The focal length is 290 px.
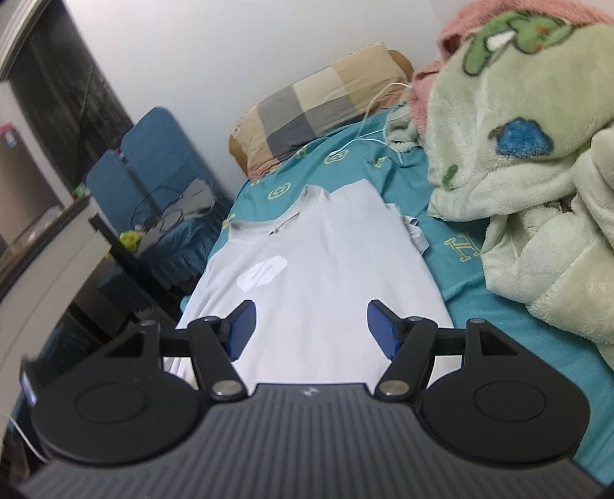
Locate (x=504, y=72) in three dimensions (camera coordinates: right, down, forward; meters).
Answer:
(0.201, -0.172, 0.209)

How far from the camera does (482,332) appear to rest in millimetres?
77

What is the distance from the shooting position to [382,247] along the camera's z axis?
365 millimetres

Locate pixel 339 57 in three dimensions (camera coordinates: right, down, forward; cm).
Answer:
(11.5, -75.5, 102.0)

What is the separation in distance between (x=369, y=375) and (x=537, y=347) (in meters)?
0.17

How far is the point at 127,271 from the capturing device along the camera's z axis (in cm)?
81.5

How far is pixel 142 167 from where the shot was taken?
4.128 feet

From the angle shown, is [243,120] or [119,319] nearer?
[243,120]

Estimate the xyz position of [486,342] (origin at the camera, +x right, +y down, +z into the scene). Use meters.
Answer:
(0.057, 0.034, 0.076)

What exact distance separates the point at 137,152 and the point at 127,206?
0.29 m

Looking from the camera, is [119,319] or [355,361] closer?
[355,361]

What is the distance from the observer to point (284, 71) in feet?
3.49

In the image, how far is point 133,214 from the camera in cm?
128.2

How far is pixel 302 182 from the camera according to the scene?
72.5 centimetres

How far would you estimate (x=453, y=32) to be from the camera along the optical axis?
0.34m

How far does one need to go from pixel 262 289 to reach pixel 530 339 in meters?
0.37

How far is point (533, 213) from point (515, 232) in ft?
0.15

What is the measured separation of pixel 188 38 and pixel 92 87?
28.92 inches

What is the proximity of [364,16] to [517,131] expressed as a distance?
1096 mm

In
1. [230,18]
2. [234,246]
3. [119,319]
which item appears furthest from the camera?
[119,319]

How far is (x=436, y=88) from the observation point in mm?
331

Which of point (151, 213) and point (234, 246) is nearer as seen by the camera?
point (234, 246)

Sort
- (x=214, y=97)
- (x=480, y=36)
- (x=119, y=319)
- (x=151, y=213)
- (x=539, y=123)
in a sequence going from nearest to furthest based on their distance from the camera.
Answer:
(x=539, y=123) → (x=480, y=36) → (x=214, y=97) → (x=151, y=213) → (x=119, y=319)
